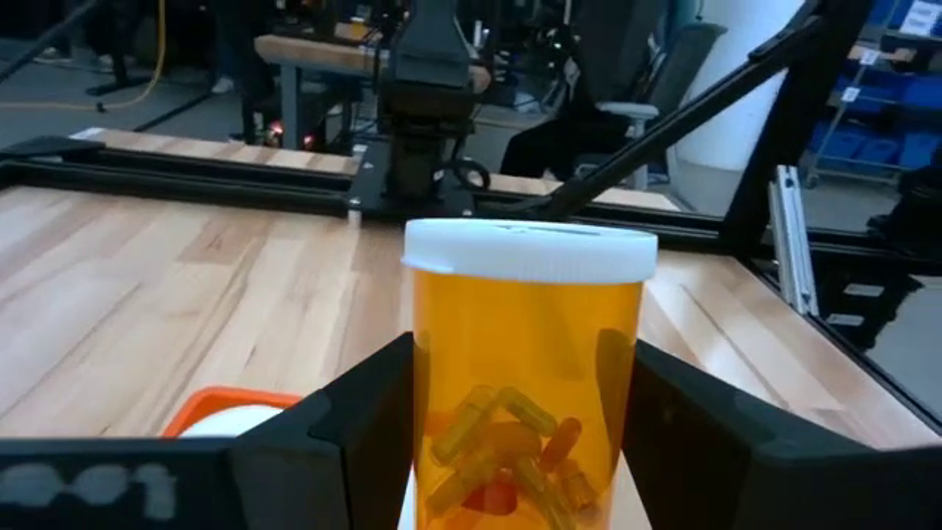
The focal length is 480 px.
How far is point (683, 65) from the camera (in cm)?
162.7
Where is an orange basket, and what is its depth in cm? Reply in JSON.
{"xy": [217, 398], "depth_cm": 18.5}
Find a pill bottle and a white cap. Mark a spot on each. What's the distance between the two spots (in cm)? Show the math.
Pill bottle: pixel (527, 287), depth ~ 7.1 cm
White cap: pixel (518, 251), depth ~ 6.8 cm
Gap in the image plane ~ 0.6 cm
Depth gap = 7.1 - 6.8 = 0.3 cm
Straight-line distance = sqrt(gap in the image plane**2 + depth gap**2) = sqrt(0.6**2 + 0.3**2) = 0.7 cm
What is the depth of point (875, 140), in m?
3.946
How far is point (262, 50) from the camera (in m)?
1.468
